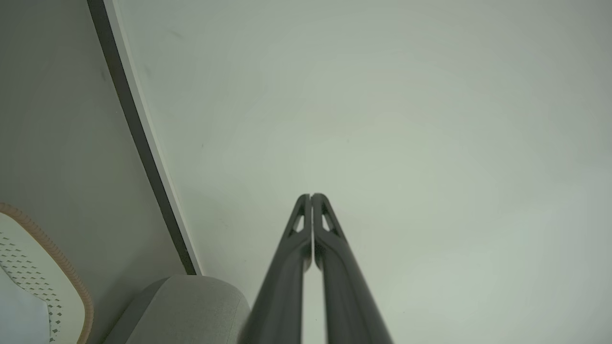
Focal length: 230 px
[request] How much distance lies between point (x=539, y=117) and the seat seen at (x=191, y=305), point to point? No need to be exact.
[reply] 1041 millimeters
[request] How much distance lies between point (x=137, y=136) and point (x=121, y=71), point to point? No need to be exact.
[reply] 175 millimeters
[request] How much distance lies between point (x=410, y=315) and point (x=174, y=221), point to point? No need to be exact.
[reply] 1101 millimeters
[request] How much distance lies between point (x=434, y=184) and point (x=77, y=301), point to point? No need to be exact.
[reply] 871 millimeters
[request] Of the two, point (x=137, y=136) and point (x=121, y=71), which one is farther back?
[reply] Point (x=137, y=136)
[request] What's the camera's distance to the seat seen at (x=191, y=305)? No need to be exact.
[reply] 593 millimeters
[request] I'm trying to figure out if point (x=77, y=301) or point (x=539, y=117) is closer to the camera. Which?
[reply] Point (x=77, y=301)
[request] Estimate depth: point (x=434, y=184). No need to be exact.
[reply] 708 millimeters
